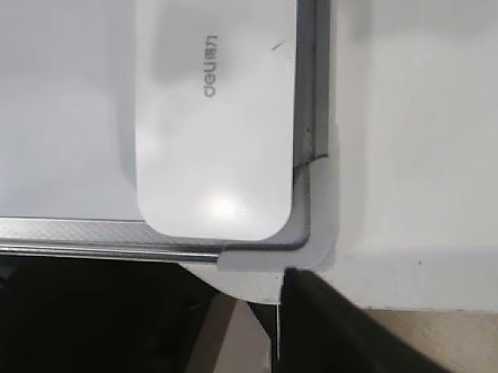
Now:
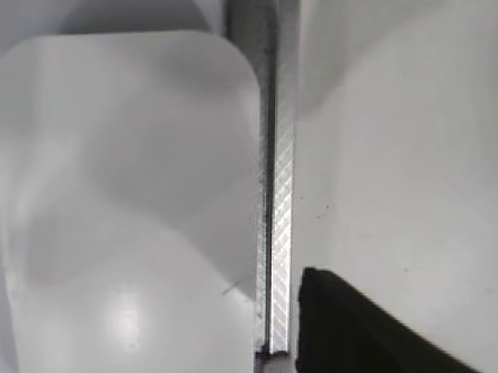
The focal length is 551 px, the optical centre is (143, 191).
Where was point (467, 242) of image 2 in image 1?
[472, 78]
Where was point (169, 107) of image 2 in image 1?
out of view
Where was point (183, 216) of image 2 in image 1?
[250, 0]
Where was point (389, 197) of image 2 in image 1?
[407, 41]
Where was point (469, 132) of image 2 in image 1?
out of view
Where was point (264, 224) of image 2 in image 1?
[313, 57]
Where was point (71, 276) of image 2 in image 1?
[175, 45]
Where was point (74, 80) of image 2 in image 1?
out of view
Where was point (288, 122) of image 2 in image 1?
out of view
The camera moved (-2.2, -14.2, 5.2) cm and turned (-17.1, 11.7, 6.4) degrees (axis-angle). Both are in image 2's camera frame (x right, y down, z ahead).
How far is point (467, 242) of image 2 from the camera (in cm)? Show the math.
Match in image 1: (472, 78)
Lens distortion: small
Corrected for the turn = (472, 78) rotated by (17.1, -11.7, -6.4) degrees = (339, -122)
Parallax in y = -122 - 242 = -364 px
Pixels from centre = -122 - 191 = -313 px
Depth = (focal length * move down - pixels from centre * move ahead) / parallax = (551 * (-14.2) - (-313) * 5.2) / (-364) = (-7824.2 - (-1627.6)) / (-364) = -6196.6 / (-364) = 17.0 cm
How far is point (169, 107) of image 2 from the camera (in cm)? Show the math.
Match in image 1: out of view, so can't triangulate
Depth by eye: about 12.8 cm
